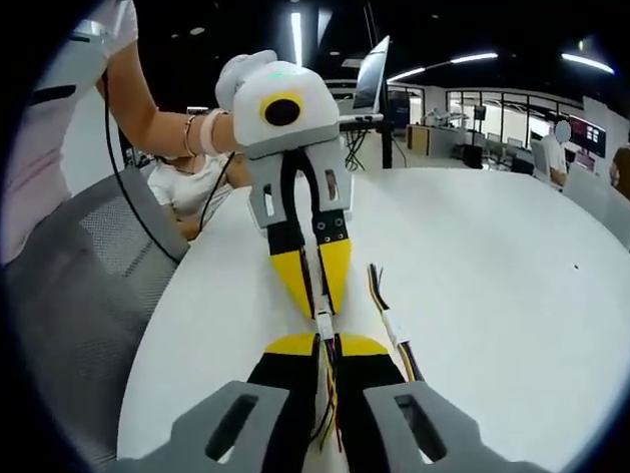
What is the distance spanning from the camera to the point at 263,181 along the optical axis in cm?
16.1

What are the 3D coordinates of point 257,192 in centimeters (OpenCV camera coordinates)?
(-4.5, -3.4, 16.0)

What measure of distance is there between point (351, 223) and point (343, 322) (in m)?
0.169

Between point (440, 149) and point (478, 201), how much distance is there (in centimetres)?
459.9

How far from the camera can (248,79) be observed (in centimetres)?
11.0

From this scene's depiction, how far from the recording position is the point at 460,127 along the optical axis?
359.4 cm

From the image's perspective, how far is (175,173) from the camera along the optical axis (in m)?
0.670

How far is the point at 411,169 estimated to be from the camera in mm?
544

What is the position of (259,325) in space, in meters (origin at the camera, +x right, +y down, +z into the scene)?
(-0.049, 0.077, 0.170)

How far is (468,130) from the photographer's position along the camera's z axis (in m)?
3.513

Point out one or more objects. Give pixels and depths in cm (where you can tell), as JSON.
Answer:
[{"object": "white table", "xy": [496, 278], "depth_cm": 17.1}, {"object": "spare cable", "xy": [390, 321]}]

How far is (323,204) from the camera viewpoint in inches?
5.97

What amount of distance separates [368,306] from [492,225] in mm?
270

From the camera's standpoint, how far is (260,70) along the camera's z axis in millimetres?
112

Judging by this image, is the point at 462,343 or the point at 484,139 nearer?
the point at 462,343

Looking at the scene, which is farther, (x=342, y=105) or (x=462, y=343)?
(x=342, y=105)

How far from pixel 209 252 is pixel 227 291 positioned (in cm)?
10.0
